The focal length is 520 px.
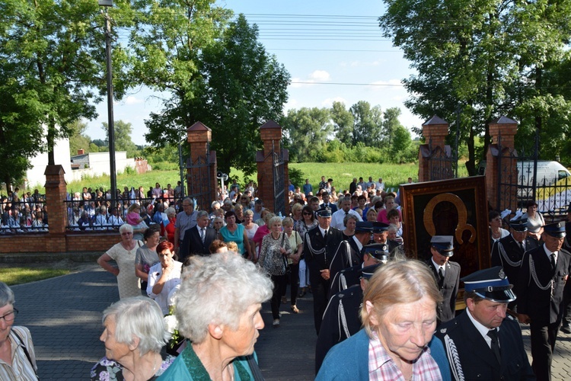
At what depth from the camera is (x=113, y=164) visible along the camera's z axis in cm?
1502

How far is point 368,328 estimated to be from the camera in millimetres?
2436

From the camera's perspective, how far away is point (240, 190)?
24328 mm

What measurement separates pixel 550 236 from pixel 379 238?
1882 mm

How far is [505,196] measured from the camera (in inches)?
475

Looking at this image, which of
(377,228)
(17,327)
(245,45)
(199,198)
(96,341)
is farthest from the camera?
(245,45)

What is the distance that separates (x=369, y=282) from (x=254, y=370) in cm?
70

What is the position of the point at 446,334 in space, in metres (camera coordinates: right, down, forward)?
(1.07, 0.96, 3.45)

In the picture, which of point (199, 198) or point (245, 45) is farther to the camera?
point (245, 45)

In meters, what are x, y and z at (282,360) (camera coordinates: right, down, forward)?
(-0.03, 2.23, 6.78)

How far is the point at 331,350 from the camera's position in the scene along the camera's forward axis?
8.12 feet

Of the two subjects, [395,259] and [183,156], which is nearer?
[395,259]

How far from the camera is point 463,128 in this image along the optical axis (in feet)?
85.7

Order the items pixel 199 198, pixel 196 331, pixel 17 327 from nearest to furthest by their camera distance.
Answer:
pixel 196 331 → pixel 17 327 → pixel 199 198

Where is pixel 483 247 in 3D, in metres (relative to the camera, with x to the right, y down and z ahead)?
(2.40, 0.69, 6.30)

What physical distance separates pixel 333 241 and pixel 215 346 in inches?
215

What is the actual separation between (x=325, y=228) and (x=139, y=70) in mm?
20339

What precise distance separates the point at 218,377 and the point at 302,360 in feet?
15.9

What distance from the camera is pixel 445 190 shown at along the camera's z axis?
6191mm

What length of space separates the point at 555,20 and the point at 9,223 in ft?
84.8

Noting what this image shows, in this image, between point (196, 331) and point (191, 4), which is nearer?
point (196, 331)

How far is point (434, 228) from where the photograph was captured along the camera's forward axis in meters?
6.09

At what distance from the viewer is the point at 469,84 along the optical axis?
24.7 meters
